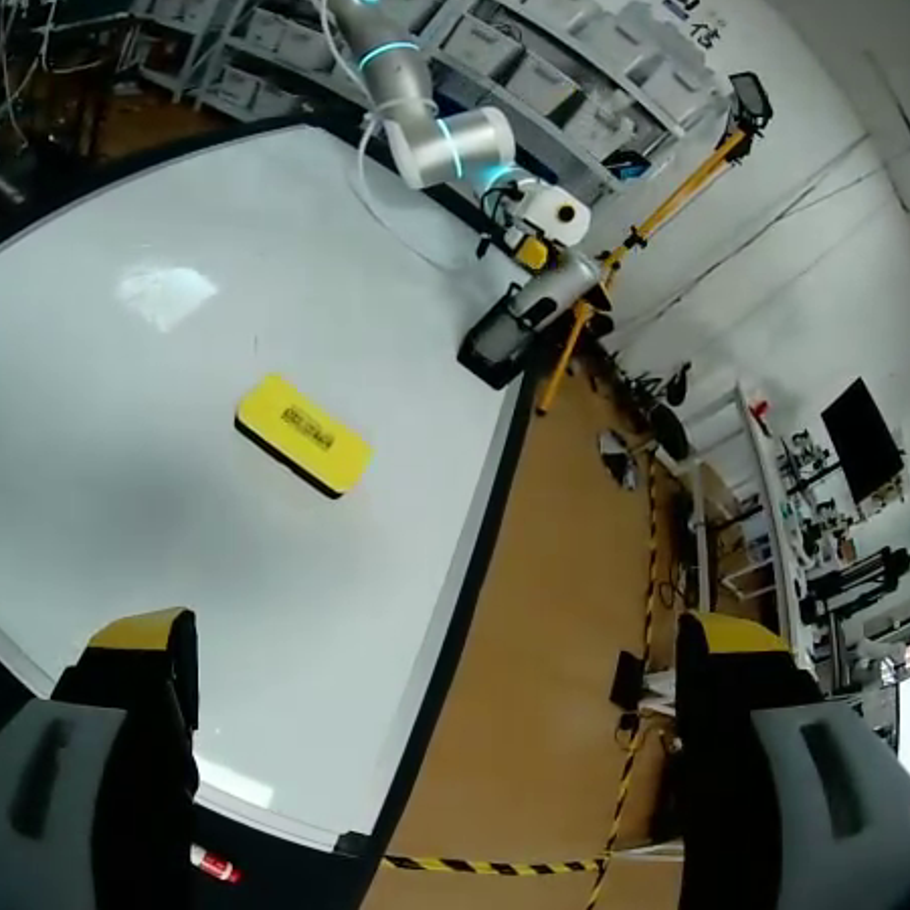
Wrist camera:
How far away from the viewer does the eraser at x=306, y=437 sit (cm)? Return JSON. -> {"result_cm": 31.8}
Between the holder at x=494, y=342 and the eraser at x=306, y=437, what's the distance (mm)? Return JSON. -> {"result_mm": 261}
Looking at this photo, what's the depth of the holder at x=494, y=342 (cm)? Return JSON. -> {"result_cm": 48.6}
